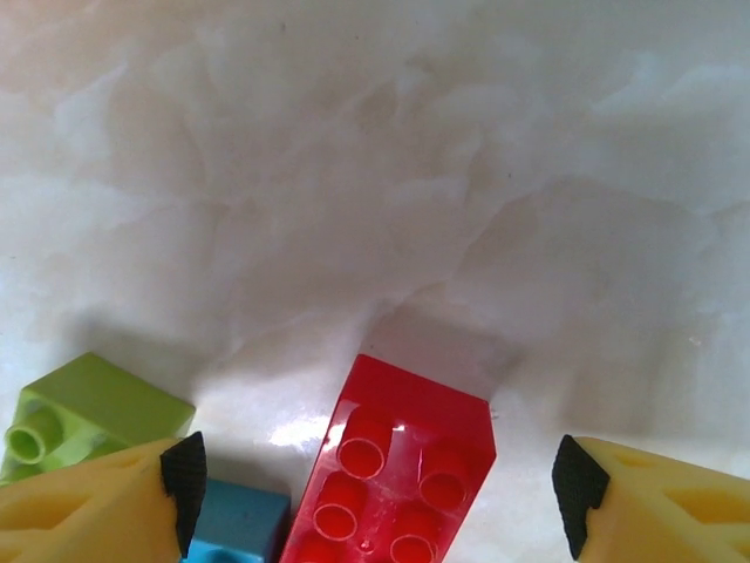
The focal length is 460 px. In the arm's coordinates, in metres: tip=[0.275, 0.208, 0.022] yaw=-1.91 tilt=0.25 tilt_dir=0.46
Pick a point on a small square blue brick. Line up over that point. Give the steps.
Small square blue brick: at (243, 522)
Going straight down, the gripper lands at: (378, 460)
Error right in the picture ≈ -0.034 m
Error up in the picture ≈ -0.026 m
Picture right, in the arm's axes = (cos(yaw), sin(yaw)) = (cos(-1.91), sin(-1.91)) = (-0.333, -0.943)
Picture up, in the arm's axes = (-sin(yaw), cos(yaw)) = (0.943, -0.333)
Move = error right × picture right + error up × picture up = -0.034 × (-0.333, -0.943) + (-0.026) × (0.943, -0.333) = (-0.013, 0.041) m
Target = tip + move = (0.275, 0.208) + (-0.013, 0.041) = (0.262, 0.249) m
Distance to move = √((-0.013)² + 0.041²) = 0.043 m
Lined up before the move (within 0.02 m)? 0.043 ≥ 0.02, so no
